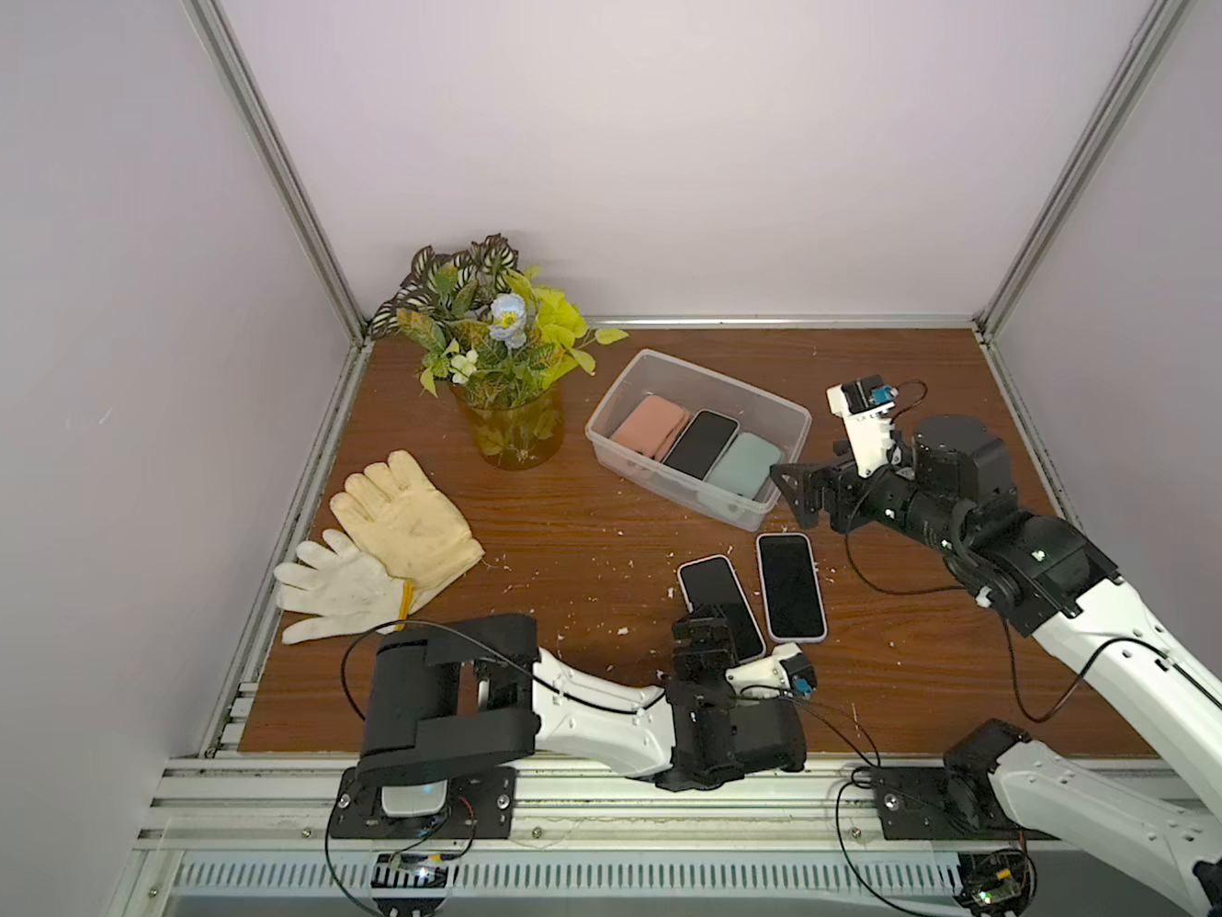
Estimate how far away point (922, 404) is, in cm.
60.1
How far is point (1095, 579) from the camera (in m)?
0.484
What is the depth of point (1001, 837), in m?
0.725
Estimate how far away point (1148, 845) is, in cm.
49.3
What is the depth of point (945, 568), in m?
0.528
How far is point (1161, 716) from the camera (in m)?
0.434
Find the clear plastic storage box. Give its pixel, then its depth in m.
(712, 445), 1.048 m
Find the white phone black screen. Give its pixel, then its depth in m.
(788, 566), 0.918 m
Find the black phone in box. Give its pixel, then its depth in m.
(698, 450), 1.046 m
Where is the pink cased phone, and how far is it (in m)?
(652, 428), 1.066 m
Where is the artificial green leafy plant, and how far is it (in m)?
(493, 333), 0.871 m
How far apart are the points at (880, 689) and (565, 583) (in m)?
0.429
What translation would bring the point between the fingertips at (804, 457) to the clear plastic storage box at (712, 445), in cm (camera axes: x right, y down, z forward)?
-6.4, 1.7, 31.8
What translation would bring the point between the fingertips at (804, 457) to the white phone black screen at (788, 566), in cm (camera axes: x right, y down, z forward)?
2.6, 17.2, 18.8
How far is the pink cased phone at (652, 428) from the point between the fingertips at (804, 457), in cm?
37.1
